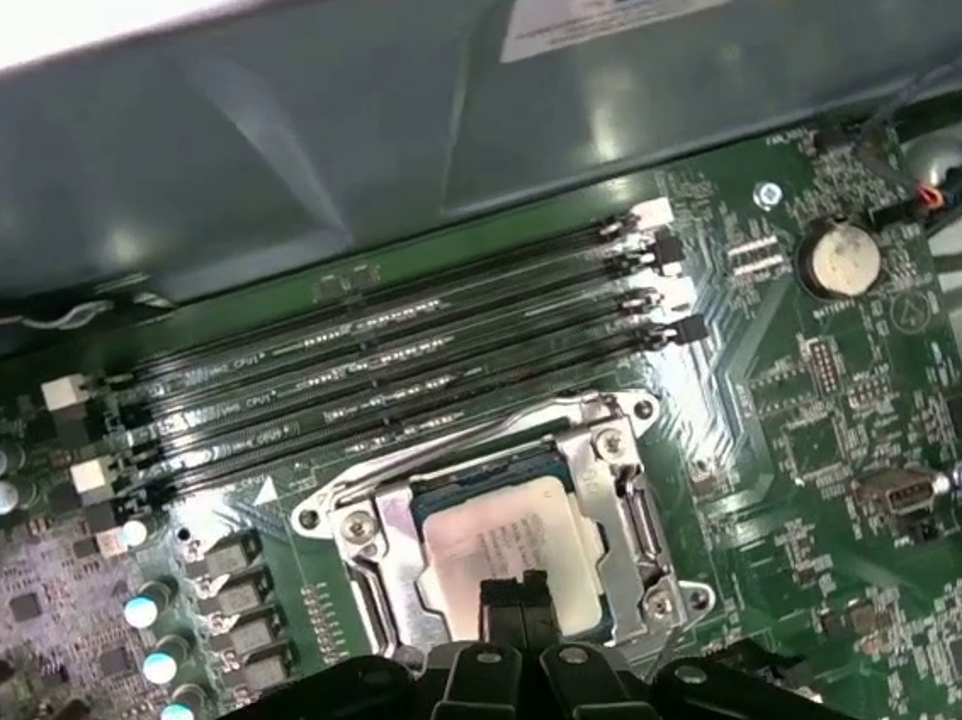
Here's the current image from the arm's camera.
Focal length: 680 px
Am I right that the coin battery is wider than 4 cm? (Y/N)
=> N
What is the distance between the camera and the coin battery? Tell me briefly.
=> The depth is 18.4 cm.
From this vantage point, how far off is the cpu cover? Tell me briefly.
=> It's about 17.5 cm away.
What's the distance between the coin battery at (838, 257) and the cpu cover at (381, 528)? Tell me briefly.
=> Straight line: 14.4 cm.
